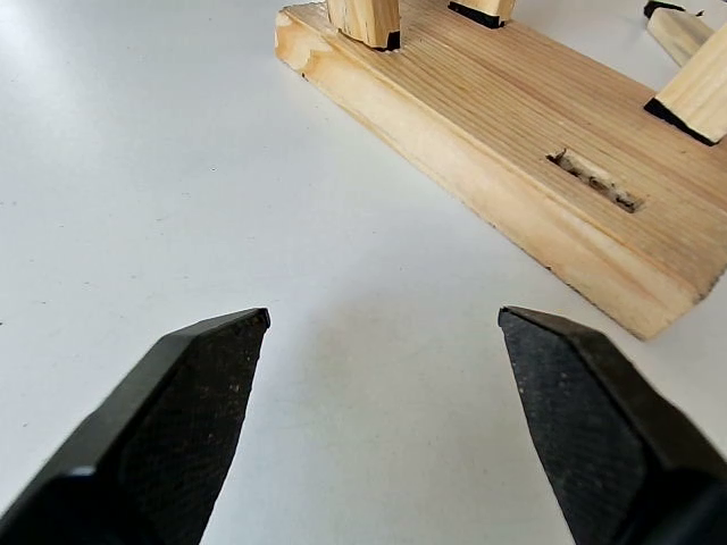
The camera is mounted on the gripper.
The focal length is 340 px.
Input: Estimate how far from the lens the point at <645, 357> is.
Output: 12.1cm
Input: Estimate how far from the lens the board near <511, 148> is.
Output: 14.4cm
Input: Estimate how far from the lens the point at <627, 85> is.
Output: 19.5cm
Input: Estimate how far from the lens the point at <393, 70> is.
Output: 16.8cm
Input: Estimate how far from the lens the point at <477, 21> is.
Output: 21.4cm
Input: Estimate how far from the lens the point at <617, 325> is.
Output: 13.1cm
